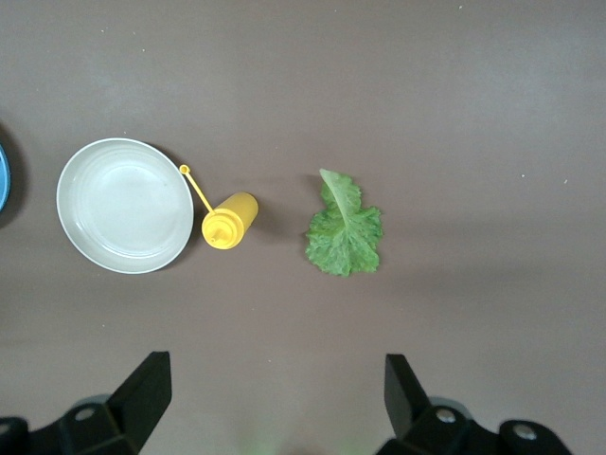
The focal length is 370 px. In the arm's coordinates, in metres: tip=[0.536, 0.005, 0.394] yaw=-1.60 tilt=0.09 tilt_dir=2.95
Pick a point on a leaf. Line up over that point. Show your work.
Leaf: at (346, 231)
Going straight down, the gripper lands at: (299, 215)
Gap right in the picture ~ 0.069 m
Gap up in the picture ~ -0.021 m
Picture right, in the arm's axes = (cos(yaw), sin(yaw)) = (cos(-1.60), sin(-1.60)) = (-0.029, -1.000)
Picture up, in the arm's axes = (-sin(yaw), cos(yaw)) = (1.000, -0.029)
Move = gap right * picture right + gap up * picture up = 0.069 * (-0.029, -1.000) + (-0.021) * (1.000, -0.029) = (-0.023, -0.068) m
Goal = tip + move = (0.536, 0.005) + (-0.023, -0.068) = (0.513, -0.063) m
Distance to move = sqrt((-0.023)**2 + (-0.068)**2) = 0.072 m
Lined up already (within 0.02 m)? 0.072 >= 0.02, so no
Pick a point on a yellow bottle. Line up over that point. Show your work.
Yellow bottle: at (225, 223)
Going straight down, the gripper lands at: (299, 215)
Gap right in the picture ~ -0.077 m
Gap up in the picture ~ 0.017 m, after correcting for the viewing angle (in raw pixels, the point is below the landing spot)
Picture right, in the arm's axes = (cos(yaw), sin(yaw)) = (cos(-1.60), sin(-1.60)) = (-0.029, -1.000)
Picture up, in the arm's axes = (-sin(yaw), cos(yaw)) = (1.000, -0.029)
Move = gap right * picture right + gap up * picture up = -0.077 * (-0.029, -1.000) + 0.017 * (1.000, -0.029) = (0.019, 0.077) m
Goal = tip + move = (0.536, 0.005) + (0.019, 0.077) = (0.555, 0.082) m
Distance to move = sqrt(0.019**2 + 0.077**2) = 0.079 m
Lined up already (within 0.02 m)? 0.079 >= 0.02, so no
